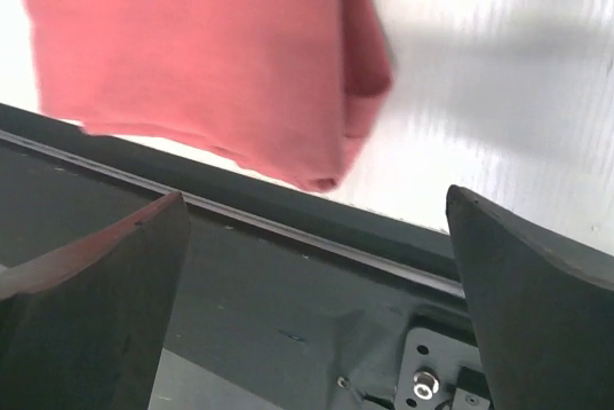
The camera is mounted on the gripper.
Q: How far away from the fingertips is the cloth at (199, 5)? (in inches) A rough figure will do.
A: 5
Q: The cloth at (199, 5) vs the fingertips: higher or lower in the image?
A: higher
